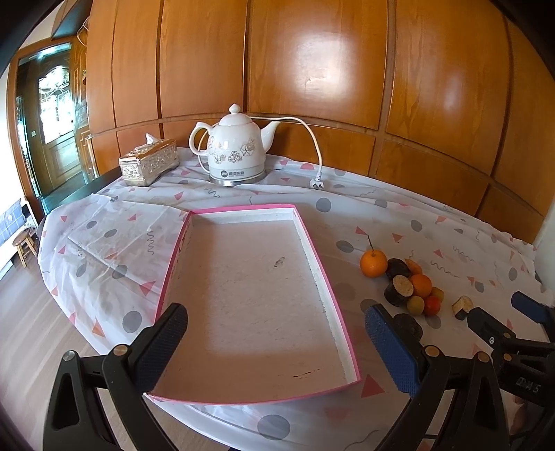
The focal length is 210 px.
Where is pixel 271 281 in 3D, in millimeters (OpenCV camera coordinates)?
(-6, 51, 270)

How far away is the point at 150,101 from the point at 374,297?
945 mm

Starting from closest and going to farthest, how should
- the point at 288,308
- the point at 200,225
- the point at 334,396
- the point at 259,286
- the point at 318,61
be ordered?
the point at 334,396, the point at 288,308, the point at 259,286, the point at 200,225, the point at 318,61

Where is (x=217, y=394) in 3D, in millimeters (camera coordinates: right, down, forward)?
(-54, 142, 155)

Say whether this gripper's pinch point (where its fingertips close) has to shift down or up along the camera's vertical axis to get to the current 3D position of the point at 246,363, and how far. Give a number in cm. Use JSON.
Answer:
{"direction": "down", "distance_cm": 8.4}

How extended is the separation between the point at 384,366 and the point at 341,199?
1.070 ft

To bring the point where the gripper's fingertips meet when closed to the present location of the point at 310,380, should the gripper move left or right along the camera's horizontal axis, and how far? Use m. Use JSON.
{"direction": "right", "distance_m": 0.033}

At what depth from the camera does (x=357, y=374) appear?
150 millimetres

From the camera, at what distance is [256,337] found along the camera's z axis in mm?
208

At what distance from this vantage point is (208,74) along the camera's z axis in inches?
19.23

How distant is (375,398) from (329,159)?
55.2 centimetres

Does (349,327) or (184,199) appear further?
(184,199)

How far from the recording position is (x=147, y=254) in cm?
30.2

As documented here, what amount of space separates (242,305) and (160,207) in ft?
0.98

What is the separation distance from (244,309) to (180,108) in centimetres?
71.8

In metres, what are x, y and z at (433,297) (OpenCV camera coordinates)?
(0.220, 0.077, 0.231)

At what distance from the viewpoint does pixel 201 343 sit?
19.6 centimetres

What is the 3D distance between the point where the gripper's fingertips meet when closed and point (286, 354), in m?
0.10

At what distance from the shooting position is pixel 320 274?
10.03 inches

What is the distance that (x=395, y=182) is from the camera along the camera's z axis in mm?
508

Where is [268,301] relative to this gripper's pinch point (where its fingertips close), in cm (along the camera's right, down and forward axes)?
(-0.8, 3.6, 11.4)

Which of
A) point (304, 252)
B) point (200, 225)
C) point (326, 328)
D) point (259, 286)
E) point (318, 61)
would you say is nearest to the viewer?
point (326, 328)

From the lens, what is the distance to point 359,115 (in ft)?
1.46

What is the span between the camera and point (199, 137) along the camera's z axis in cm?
59.5

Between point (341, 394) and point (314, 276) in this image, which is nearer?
point (341, 394)

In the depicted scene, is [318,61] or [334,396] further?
[318,61]

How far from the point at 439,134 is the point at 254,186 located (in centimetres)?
50.6
